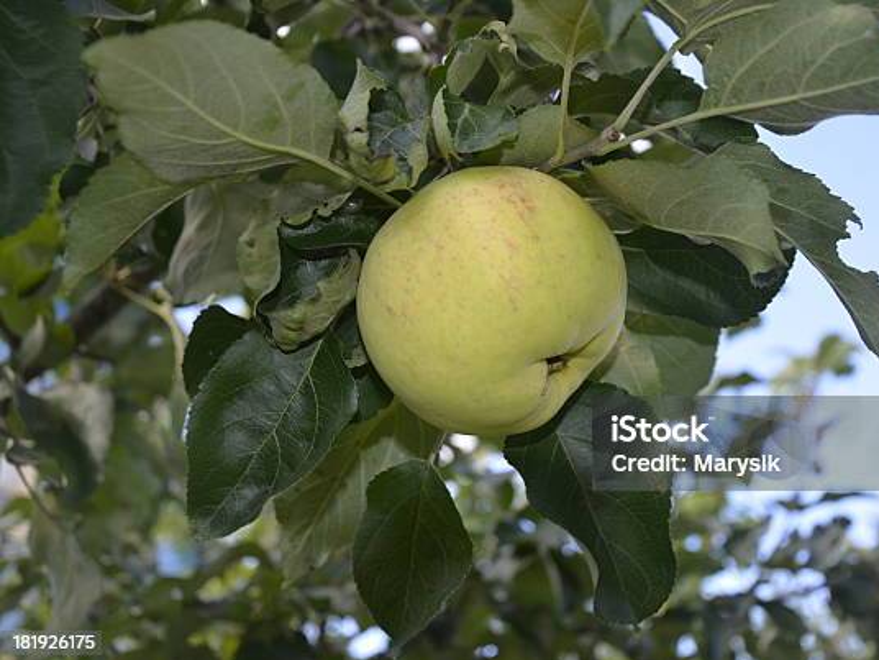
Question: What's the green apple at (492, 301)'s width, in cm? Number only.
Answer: 7.6

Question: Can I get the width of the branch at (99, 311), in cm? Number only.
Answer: 1.6

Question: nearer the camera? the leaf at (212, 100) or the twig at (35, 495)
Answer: leaf

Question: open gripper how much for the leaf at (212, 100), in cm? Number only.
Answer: 4.4

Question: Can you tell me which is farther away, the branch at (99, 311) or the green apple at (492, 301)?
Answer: branch

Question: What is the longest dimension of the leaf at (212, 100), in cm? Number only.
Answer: 7.1

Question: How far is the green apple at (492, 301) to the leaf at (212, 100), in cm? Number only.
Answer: 9.5

